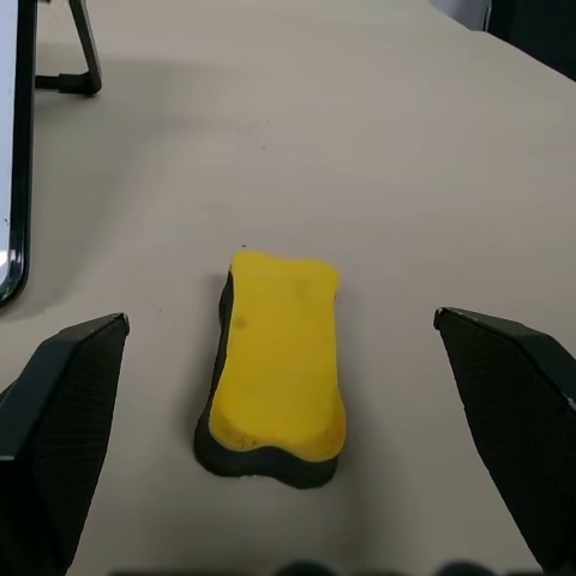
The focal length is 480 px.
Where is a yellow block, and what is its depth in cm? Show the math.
Location: (276, 396)
Opposite edges: (227, 349), (335, 364)
Span in pixels = sqrt((335 - 227)^2 + (364 - 349)^2) = 109 px
True span ≈ 2.8 cm
Depth = focal length * true span / span in pixels = 480 * 2.8 / 109 = 12.3 cm
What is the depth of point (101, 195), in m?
0.179
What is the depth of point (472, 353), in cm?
9.0
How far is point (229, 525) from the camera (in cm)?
10.5
